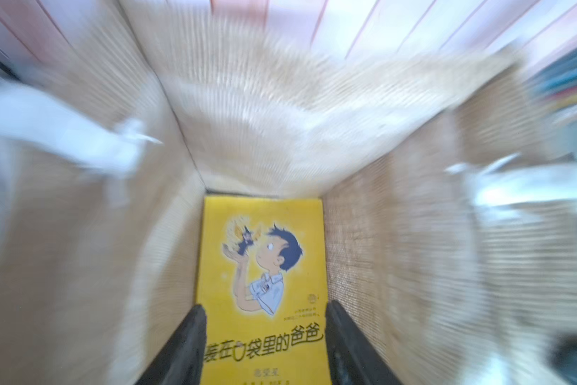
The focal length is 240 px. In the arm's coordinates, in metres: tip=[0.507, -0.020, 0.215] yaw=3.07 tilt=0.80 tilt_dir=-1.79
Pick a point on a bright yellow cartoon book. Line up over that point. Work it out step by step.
Bright yellow cartoon book: pixel (261, 288)
Where the gripper would land: (242, 280)
Gap right in the picture ≈ 0.021 m
Gap up in the picture ≈ -0.008 m
Picture right, in the arm's axes = (cos(yaw), sin(yaw)) = (cos(3.07), sin(3.07)) = (-0.997, 0.072)
Picture up, in the arm's axes = (-sin(yaw), cos(yaw)) = (-0.072, -0.997)
Move = gap right × picture right + gap up × picture up = 0.021 × (-0.997, 0.072) + (-0.008) × (-0.072, -0.997) = (-0.020, 0.009) m
Target = tip + move = (0.507, -0.020) + (-0.020, 0.009) = (0.487, -0.011) m
Length of the move = √((-0.020)² + 0.009²) = 0.022 m
Lined up before the move (within 0.02 m)? 0.022 ≥ 0.02, so no
